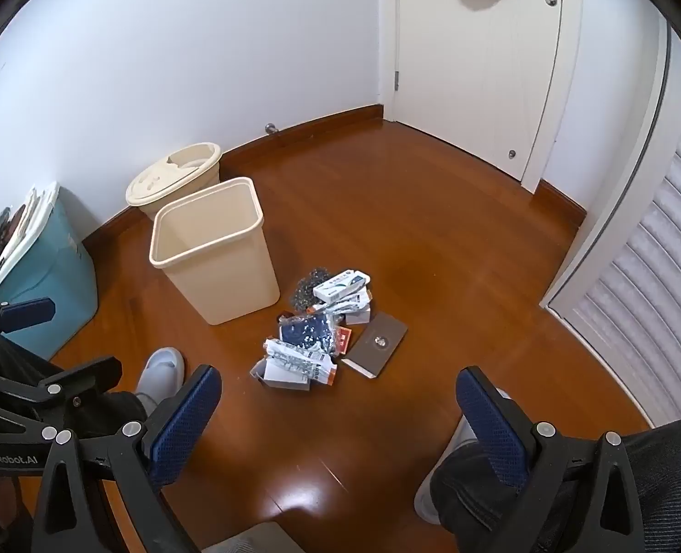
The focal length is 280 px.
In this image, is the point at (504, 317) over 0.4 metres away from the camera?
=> yes
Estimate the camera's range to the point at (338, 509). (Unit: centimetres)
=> 38.2 centimetres
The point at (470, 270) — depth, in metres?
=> 0.727 metres
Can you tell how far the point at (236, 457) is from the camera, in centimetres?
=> 44.3 centimetres
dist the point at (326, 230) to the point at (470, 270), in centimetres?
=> 43.4 centimetres
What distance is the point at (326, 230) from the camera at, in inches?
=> 32.8 inches
